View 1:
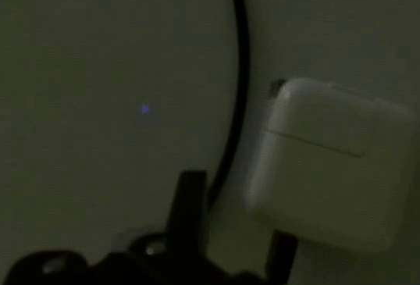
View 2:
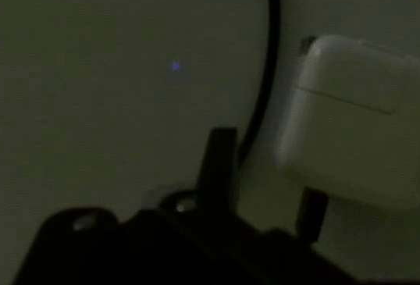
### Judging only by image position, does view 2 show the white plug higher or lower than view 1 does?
higher

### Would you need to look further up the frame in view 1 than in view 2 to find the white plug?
no

